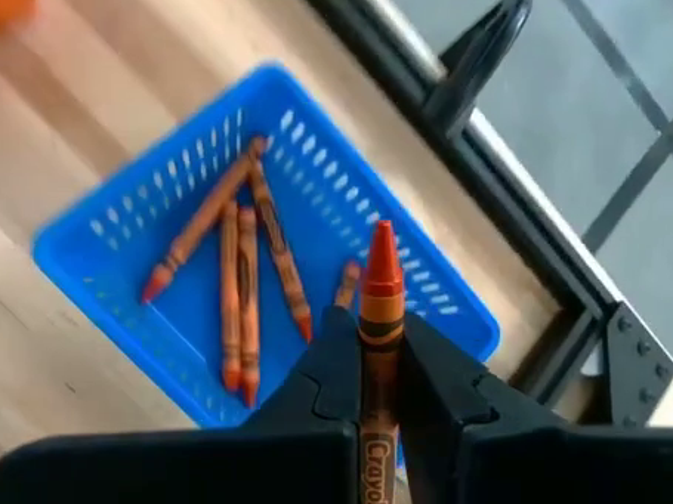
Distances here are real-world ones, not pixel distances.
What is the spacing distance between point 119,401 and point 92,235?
0.080 m

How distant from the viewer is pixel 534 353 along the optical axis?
0.281 m

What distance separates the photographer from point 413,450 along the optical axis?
0.266 feet

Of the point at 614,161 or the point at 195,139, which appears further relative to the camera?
the point at 614,161

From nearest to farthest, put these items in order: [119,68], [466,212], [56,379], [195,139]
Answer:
[195,139], [56,379], [119,68], [466,212]

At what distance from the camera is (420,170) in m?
0.272

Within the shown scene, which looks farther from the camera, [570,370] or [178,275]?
[570,370]

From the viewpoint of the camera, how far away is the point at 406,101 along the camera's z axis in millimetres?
263

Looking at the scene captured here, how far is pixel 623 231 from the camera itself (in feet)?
5.036

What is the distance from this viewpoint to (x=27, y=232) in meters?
0.206

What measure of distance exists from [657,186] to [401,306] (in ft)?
6.177

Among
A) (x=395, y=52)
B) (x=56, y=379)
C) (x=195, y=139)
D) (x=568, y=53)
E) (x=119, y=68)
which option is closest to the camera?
(x=195, y=139)

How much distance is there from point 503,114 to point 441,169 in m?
1.268

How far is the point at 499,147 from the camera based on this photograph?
27.0 centimetres

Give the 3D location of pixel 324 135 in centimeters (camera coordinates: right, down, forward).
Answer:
(-0.5, -4.8, 19.7)

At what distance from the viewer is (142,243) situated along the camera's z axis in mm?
216

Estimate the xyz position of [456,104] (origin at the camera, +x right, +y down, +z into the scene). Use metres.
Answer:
(0.062, -0.076, 0.245)

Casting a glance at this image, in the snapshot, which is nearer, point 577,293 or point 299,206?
point 299,206

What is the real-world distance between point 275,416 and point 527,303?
0.845 feet

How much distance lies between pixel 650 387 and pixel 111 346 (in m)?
0.298

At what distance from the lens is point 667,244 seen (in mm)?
1602

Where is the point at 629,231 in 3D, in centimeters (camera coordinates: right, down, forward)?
(95.6, -6.8, 154.5)

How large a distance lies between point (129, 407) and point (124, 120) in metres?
0.131
